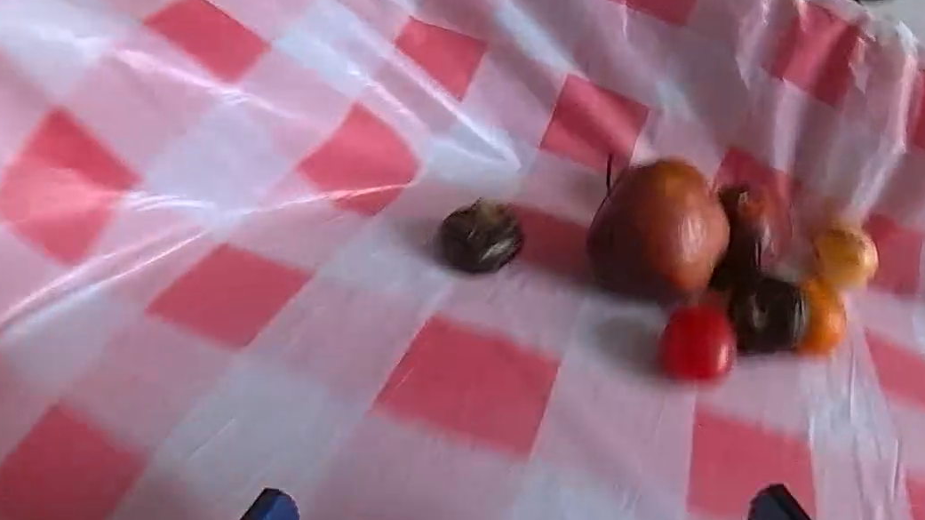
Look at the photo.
**How about the small red fruit at (x=696, y=341), does it exceed 1 cm across? (yes/no)**
Yes.

**How far away does the dark round fruit at (x=770, y=315) sit from the point where this was shot, in cm?**
About 22.1 cm.

**Estimate the camera's range to the large red-brown fruit at (x=659, y=228). Measure in cm.**
About 21.9 cm.

**So which is further, the yellow-orange fruit at (x=845, y=254) or the small red fruit at (x=696, y=341)?**
The yellow-orange fruit.

